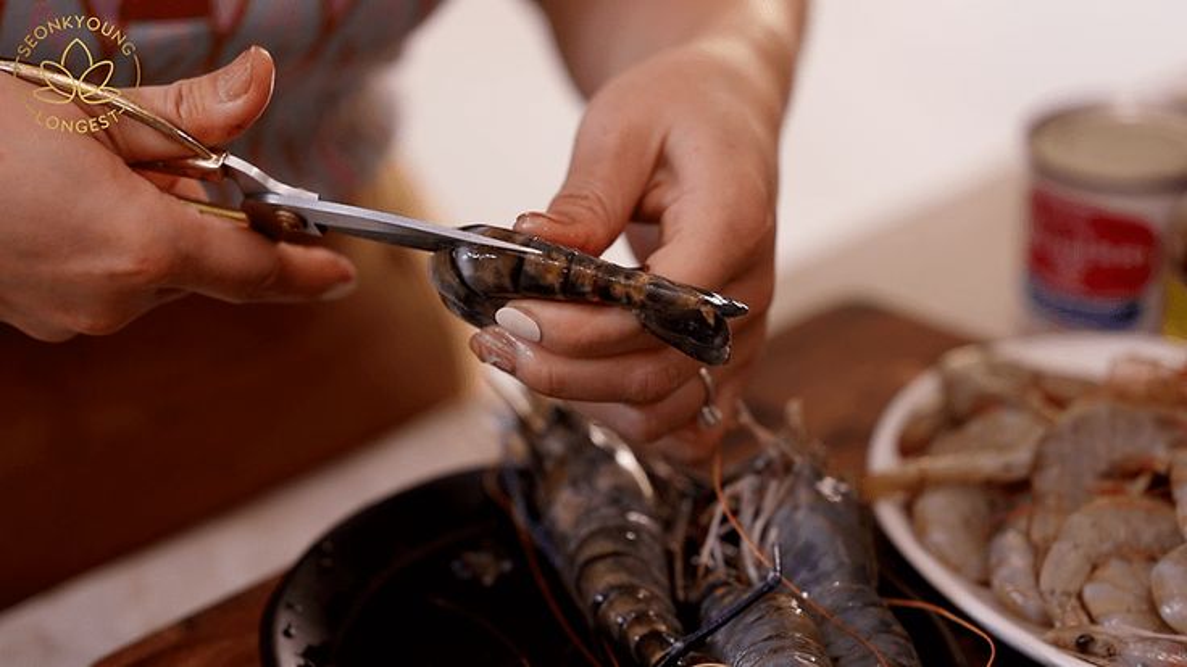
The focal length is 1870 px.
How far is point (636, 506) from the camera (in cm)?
81.1
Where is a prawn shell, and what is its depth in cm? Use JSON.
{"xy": [584, 284], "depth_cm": 65.3}
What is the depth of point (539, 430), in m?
0.88
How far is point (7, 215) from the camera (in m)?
0.66
